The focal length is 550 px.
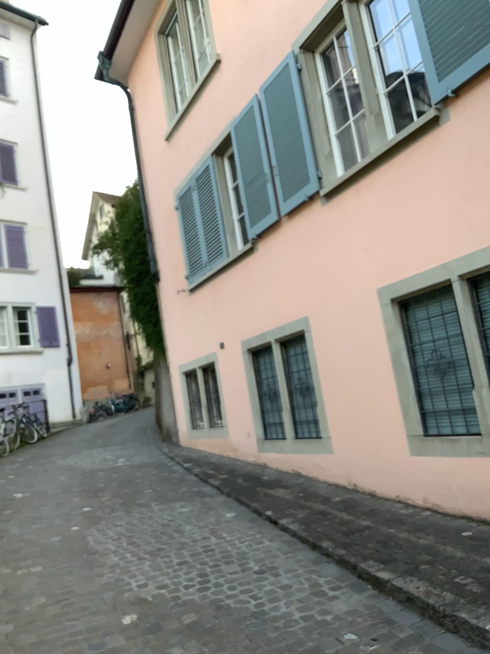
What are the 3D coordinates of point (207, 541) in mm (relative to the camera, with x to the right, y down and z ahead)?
(-309, 1701, 4332)

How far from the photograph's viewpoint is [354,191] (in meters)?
4.88

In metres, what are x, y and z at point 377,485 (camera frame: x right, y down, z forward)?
(1.17, 1.43, 4.90)

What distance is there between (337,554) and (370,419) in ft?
4.88

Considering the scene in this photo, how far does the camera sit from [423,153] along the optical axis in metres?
4.14

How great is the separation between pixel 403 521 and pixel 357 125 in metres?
3.29

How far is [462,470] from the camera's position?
159 inches

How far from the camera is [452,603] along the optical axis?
9.39ft

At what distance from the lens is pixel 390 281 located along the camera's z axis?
14.8 ft

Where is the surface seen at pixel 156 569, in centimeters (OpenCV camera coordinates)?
(-63, 171, 387)

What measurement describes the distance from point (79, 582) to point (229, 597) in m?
1.12

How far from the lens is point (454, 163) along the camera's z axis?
3.88 m

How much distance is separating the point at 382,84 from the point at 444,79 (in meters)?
0.74

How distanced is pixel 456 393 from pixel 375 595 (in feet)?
5.37

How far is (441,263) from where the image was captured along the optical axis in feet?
13.3

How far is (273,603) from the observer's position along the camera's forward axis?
3.23m

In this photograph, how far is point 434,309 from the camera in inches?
170

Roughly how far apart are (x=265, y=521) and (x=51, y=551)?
1.75 m
